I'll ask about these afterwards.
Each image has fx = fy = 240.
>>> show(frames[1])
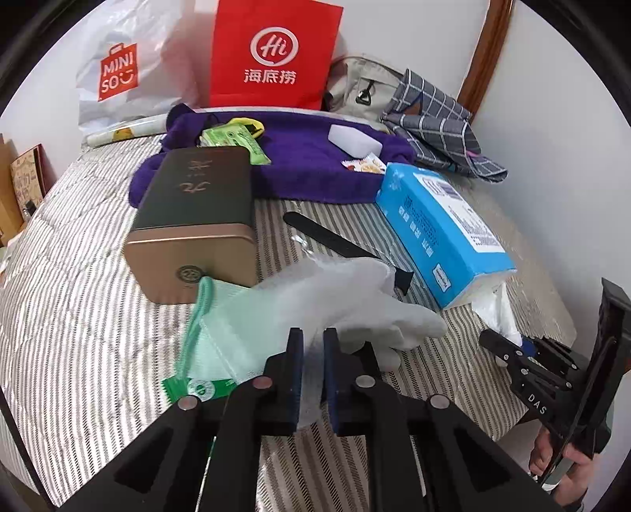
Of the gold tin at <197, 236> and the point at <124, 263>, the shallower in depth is the gold tin at <197, 236>.
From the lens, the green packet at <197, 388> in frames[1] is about 4.6 in away.
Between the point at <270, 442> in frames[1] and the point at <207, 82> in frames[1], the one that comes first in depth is the point at <270, 442> in frames[1].
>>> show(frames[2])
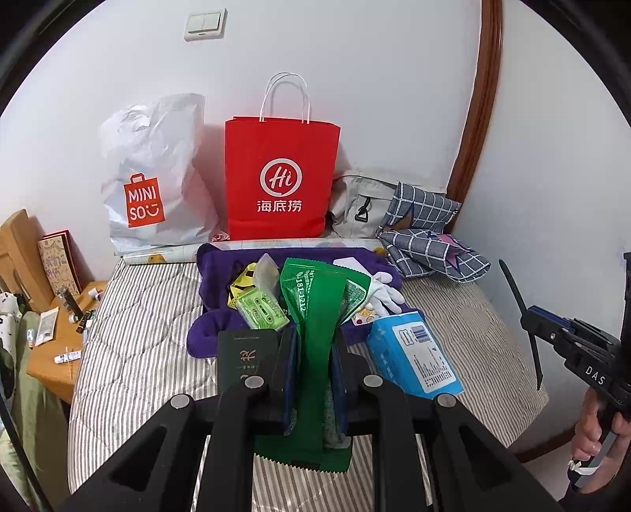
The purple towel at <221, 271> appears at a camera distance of 16.7 in.
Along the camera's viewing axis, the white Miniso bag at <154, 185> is 13.8 in out.
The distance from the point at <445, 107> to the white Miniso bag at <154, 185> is 31.1 in.
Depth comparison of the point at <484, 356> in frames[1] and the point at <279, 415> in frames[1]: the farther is the point at <484, 356> in frames[1].
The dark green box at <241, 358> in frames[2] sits 10.4 in from the camera.
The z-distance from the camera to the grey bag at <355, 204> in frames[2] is 22.3 in.
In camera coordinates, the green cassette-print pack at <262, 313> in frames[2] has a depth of 13.8 in.
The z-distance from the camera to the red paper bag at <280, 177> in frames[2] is 18.2 in.
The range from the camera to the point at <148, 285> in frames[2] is 15.7 in.
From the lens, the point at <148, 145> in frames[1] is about 11.2 in away.
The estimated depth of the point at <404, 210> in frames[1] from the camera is 8.9 in.
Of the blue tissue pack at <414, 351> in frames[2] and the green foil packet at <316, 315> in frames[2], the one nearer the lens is the green foil packet.
